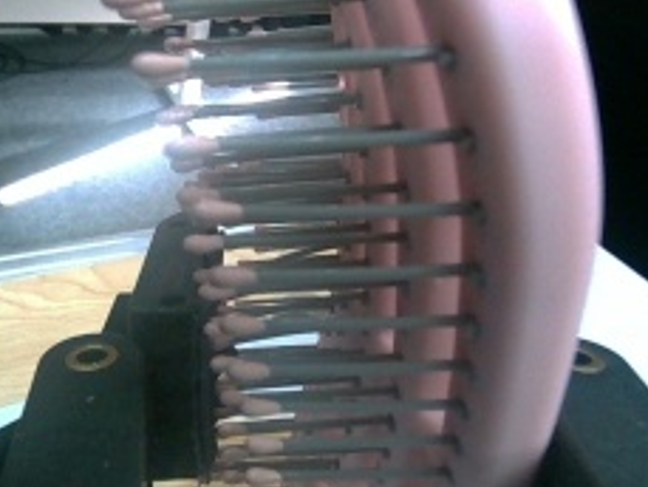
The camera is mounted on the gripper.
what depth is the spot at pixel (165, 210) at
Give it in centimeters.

140.5 cm.

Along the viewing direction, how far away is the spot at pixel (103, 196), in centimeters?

136.8 cm.

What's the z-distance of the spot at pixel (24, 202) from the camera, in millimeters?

1277 mm.

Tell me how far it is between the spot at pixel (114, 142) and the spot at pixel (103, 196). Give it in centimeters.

23.2 cm.

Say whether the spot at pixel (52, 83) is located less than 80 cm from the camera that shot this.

Nope.

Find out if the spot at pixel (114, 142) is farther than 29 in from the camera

Yep.

